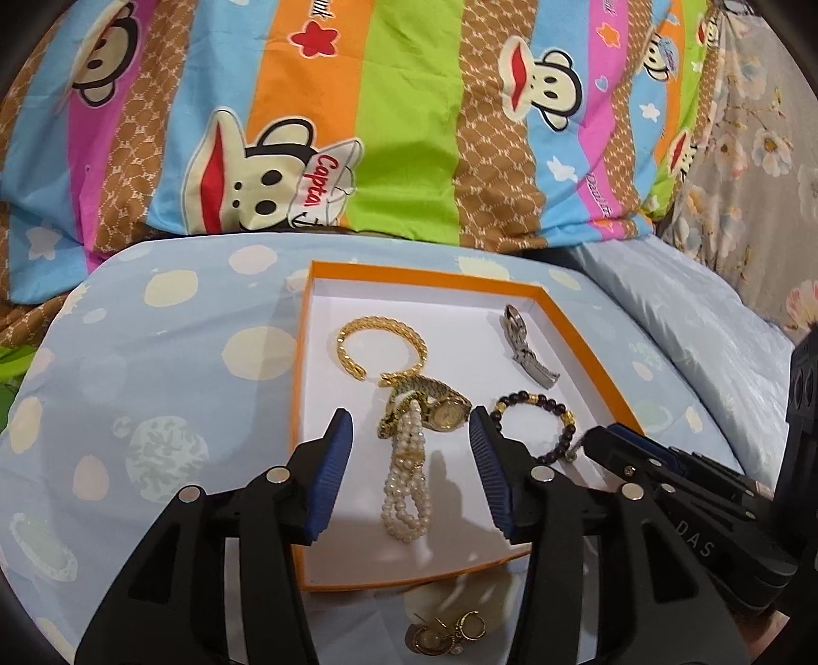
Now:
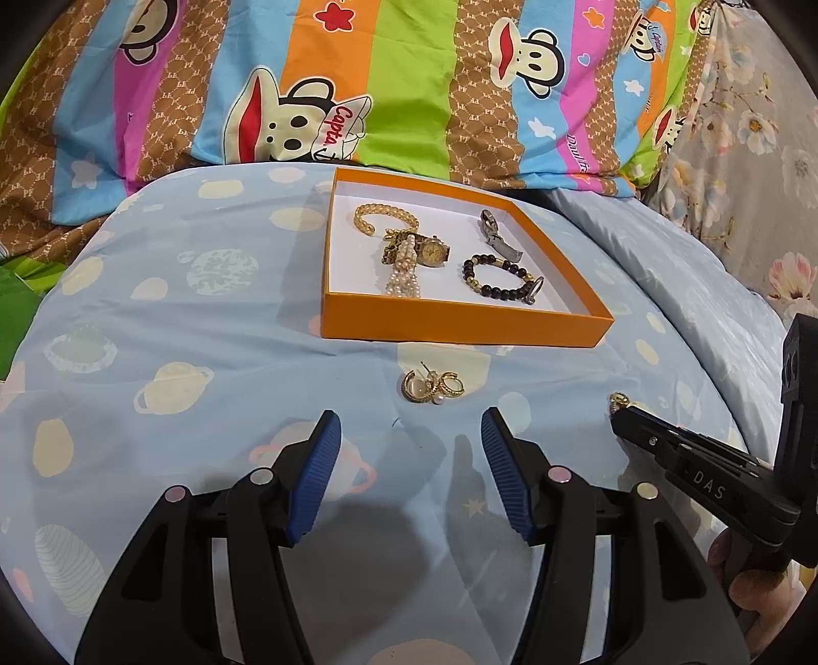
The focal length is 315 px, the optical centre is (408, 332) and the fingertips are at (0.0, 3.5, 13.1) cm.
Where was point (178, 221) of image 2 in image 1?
[113, 354]
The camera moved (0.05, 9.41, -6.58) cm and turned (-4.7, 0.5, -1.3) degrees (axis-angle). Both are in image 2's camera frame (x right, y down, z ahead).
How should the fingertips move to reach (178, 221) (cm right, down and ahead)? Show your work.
In image 1: (113, 354)
Lens distortion: too large to triangulate
Depth by eye ≈ 21.0 cm
Right of the camera ≈ -20.4 cm
Down from the camera ≈ -9.8 cm
Offset = (right, down, depth) − fingertips = (-20.4, -9.8, 21.0) − (0.0, 3.5, 13.1) = (-20.4, -13.3, 7.9) cm
Between the fingers? no
